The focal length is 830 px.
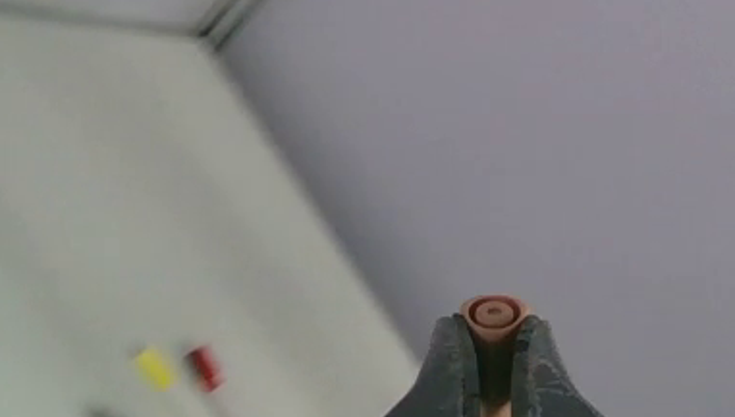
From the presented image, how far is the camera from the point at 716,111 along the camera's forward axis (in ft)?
2.327

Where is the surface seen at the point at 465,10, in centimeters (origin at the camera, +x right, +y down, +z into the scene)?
(10.2, -19.8, 83.5)

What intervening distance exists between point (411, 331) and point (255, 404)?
0.261 m

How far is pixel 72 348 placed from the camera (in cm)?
59.8

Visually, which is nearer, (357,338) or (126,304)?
(126,304)

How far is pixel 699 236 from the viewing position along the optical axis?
726 millimetres

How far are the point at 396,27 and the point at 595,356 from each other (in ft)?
1.297

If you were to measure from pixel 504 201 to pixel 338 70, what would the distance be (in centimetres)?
23.8

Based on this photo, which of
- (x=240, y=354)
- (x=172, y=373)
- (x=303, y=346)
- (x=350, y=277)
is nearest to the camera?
(x=172, y=373)

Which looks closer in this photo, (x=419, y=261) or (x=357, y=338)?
(x=357, y=338)

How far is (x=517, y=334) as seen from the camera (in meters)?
0.132

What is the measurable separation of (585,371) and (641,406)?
6.4 cm

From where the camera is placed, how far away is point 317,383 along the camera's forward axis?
72.5cm

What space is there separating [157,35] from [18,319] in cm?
40.5

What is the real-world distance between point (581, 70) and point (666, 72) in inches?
3.23

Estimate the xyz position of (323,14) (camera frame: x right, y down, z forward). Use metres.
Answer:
(-0.043, -0.210, 0.929)

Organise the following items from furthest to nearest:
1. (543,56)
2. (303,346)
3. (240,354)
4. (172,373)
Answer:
1. (543,56)
2. (303,346)
3. (240,354)
4. (172,373)

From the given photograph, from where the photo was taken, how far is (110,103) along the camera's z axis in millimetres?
788

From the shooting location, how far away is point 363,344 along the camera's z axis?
79.9 centimetres

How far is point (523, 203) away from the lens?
820 mm

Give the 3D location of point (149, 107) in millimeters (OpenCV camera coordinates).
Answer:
(-197, -93, 821)

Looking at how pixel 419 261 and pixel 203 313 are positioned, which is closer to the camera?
pixel 203 313

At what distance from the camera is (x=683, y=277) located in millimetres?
738
